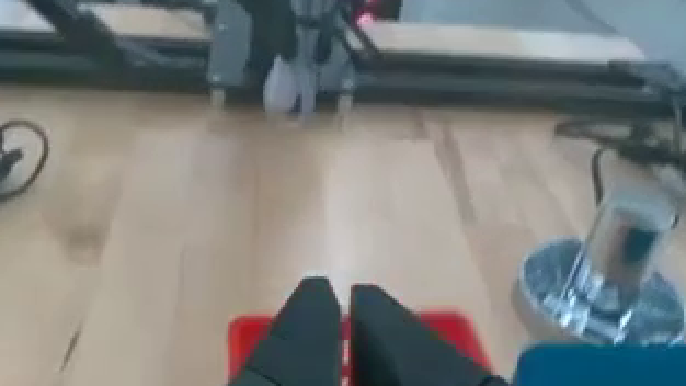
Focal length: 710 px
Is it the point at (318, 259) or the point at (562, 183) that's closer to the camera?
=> That would be the point at (318, 259).
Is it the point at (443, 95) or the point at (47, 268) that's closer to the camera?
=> That would be the point at (47, 268).
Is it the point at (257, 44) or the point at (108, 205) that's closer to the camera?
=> That would be the point at (108, 205).
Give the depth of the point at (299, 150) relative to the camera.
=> The point at (299, 150) sits about 21.8 in away.
